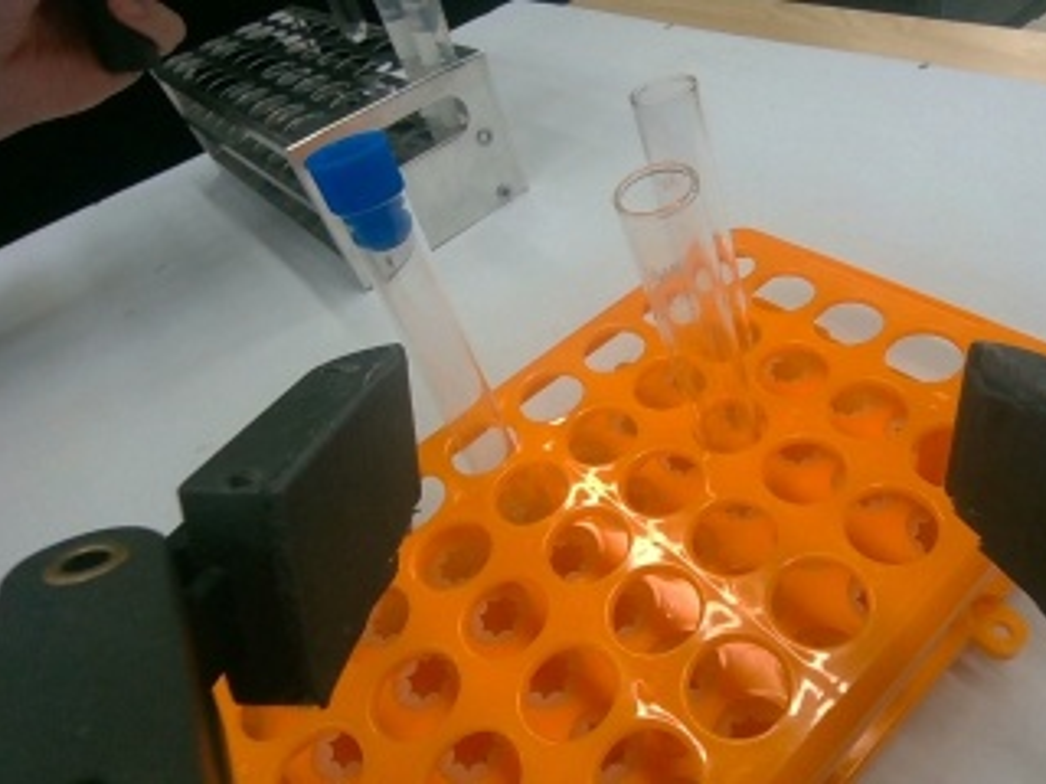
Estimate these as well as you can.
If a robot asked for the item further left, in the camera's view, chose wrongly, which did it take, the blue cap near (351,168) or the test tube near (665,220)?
the test tube

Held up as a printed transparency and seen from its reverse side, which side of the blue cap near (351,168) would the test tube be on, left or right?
left

